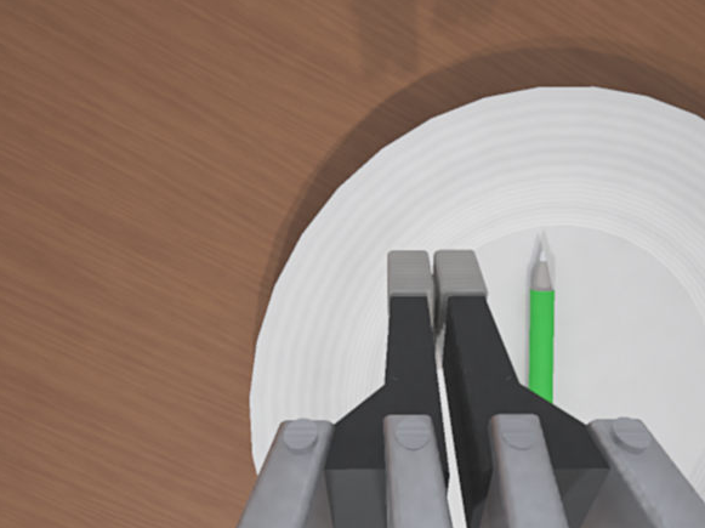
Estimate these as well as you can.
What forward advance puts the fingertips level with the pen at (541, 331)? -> 3.6 cm
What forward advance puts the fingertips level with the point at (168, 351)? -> 3.3 cm
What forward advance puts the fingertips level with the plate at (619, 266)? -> 5.9 cm
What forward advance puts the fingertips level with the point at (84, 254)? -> 5.0 cm
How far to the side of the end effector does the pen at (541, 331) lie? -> Right by 5.0 cm
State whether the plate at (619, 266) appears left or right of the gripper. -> Right
